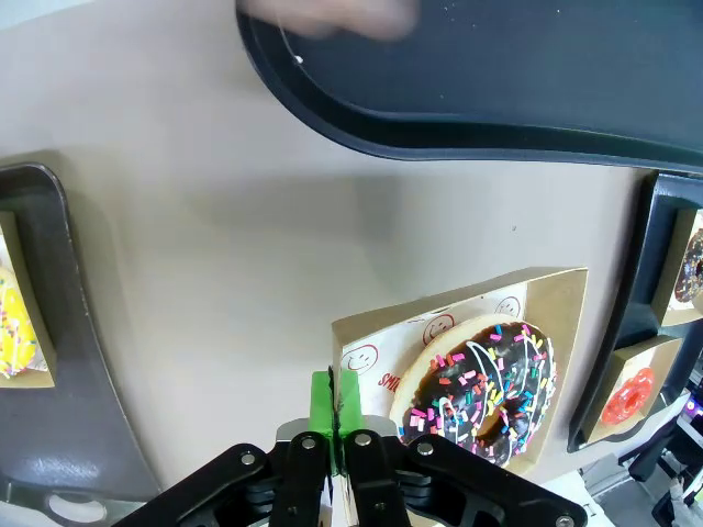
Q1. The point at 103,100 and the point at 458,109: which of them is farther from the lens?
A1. the point at 458,109

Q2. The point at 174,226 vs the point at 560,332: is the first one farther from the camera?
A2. yep

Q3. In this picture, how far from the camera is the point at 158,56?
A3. about 21.2 cm

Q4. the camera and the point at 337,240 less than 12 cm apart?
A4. nope

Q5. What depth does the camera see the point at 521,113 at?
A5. about 26.7 cm

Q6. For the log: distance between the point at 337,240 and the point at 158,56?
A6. about 18.1 cm

